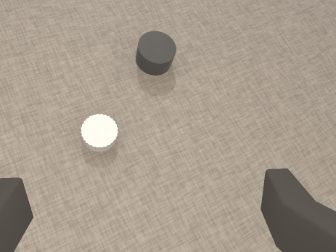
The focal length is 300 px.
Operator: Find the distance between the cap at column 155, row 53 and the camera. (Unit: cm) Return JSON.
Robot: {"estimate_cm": 33.9}
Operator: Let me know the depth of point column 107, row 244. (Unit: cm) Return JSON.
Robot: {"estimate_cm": 28.1}
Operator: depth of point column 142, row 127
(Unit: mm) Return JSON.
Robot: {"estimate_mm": 331}
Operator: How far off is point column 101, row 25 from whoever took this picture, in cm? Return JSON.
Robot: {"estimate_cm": 36.9}
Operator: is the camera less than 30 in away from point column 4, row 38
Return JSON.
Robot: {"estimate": true}
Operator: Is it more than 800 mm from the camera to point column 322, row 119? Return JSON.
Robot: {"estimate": false}
